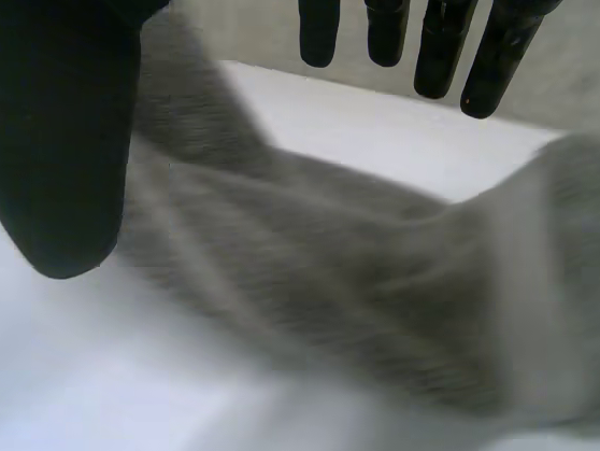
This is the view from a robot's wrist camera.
Input: Find the distance between point x=337, y=115 and the camera. (in centimetres)
Output: 66.9 cm.
Input: How far into the scene is point x=359, y=50, counting from the camera? (in centimetres)
Output: 71.7 cm.
Input: Find the distance between point x=241, y=84 and the camera. (in centimetres)
Output: 76.2 cm.
Input: What's the range from the camera to point x=455, y=113? (in centimetres)
Output: 65.8 cm.
Input: is point x=236, y=72 closer than 200 cm to the camera
Write 1 for yes and 0 for no.
Output: 1
Input: depth of point x=382, y=127
(in centimetres)
Output: 63.9 cm.
Input: I'd like the distance from the camera to point x=222, y=5. (in centimetres)
Output: 83.4 cm.
